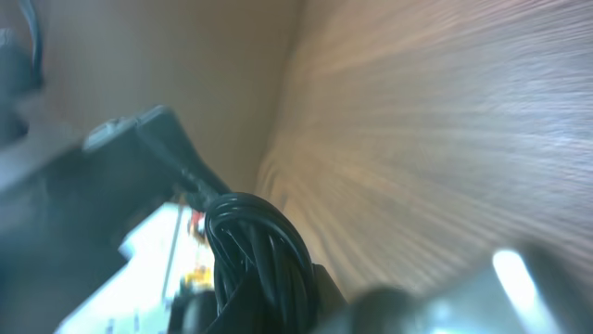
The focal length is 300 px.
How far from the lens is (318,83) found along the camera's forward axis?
55.0 cm

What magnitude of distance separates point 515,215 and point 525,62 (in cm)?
9.7

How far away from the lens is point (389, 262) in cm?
27.2

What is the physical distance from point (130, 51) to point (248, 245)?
86.1cm

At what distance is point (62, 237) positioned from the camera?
0.149 meters

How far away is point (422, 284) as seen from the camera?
23.1 cm

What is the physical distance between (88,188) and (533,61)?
26.5 centimetres

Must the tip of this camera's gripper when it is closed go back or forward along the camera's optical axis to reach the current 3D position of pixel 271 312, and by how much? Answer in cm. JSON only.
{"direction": "back", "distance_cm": 2.1}

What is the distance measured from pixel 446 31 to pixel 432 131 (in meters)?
0.090

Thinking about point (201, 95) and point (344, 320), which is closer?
point (344, 320)

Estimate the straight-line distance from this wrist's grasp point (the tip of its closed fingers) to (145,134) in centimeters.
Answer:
10.7

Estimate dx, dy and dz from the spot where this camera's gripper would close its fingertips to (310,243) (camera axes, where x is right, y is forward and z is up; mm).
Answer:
(26, 347, -78)

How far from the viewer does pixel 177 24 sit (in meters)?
0.788

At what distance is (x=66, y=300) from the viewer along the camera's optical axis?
0.155 meters

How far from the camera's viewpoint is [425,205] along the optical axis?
244mm

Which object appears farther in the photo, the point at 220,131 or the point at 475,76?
the point at 220,131

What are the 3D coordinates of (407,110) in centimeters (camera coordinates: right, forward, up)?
(11.0, 29.0, 5.4)

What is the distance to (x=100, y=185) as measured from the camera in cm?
15.5

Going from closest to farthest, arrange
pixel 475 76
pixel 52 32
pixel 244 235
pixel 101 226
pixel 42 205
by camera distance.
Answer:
pixel 244 235 → pixel 42 205 → pixel 101 226 → pixel 475 76 → pixel 52 32

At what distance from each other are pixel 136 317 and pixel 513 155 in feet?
1.344

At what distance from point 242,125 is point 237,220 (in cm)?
78.9

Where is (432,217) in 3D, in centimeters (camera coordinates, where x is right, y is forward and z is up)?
(10.9, 23.5, -4.0)

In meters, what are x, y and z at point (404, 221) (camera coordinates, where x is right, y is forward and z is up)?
(0.098, 0.264, -0.048)

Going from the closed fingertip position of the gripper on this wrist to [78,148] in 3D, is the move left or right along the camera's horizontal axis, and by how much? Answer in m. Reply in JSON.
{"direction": "left", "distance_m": 0.103}

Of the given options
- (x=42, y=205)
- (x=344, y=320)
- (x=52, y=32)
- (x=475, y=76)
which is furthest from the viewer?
(x=52, y=32)

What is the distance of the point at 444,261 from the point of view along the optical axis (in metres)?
0.216

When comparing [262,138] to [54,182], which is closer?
[54,182]
